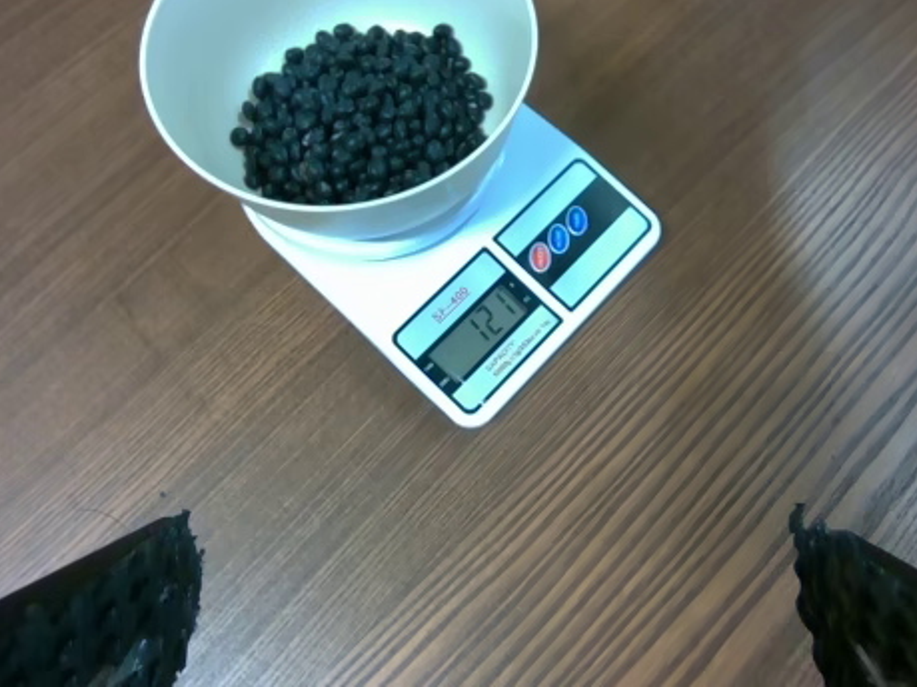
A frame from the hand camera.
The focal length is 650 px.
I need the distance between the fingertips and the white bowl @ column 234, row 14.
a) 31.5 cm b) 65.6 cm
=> a
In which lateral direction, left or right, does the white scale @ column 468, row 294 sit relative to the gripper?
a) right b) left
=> b
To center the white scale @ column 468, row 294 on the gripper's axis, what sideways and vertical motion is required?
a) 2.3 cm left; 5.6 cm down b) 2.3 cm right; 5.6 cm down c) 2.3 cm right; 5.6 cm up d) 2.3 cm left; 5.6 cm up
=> a
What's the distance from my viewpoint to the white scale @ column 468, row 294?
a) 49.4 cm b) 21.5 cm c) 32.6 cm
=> c
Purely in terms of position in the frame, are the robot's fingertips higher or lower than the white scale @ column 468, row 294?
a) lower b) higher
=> a
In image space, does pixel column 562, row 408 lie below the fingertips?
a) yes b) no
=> b
